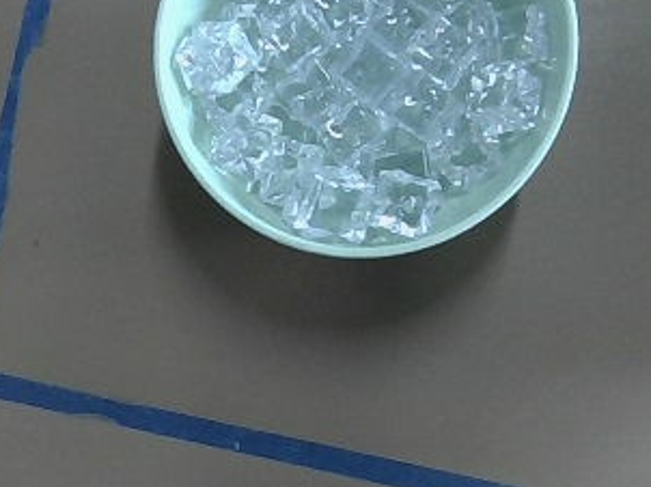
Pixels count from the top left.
<question>Give the 3D distance separating pixel [399, 291] and pixel [475, 412]. Tell me briefly.</question>
<answer>The segment joining pixel [399, 291] and pixel [475, 412] has a length of 53mm.</answer>
<question>So how far is pixel [596, 100] from pixel [647, 164]? Tell me briefly.</question>
<answer>The straight-line distance between pixel [596, 100] and pixel [647, 164] is 30mm.</answer>
<question>Is the gap between the camera and pixel [311, 207] smaller than 200mm?</question>
<answer>nope</answer>
<question>How far is pixel [216, 274] from me, looking through this camera? Tell me briefly.</question>
<answer>The z-distance from the camera to pixel [216, 274] is 379mm.</answer>
<question>What's the depth to pixel [475, 412]? Tell me briefly.</question>
<answer>In this image, the depth of pixel [475, 412] is roughly 367mm.</answer>
<question>What depth does the camera see pixel [399, 291] at? Tell me briefly.</question>
<answer>From the viewpoint of this photo, pixel [399, 291] is 373mm away.</answer>
<question>Tell me how far it is between pixel [216, 274] and pixel [311, 369]. Tell me briefly.</question>
<answer>Taking depth into account, pixel [216, 274] and pixel [311, 369] are 51mm apart.</answer>
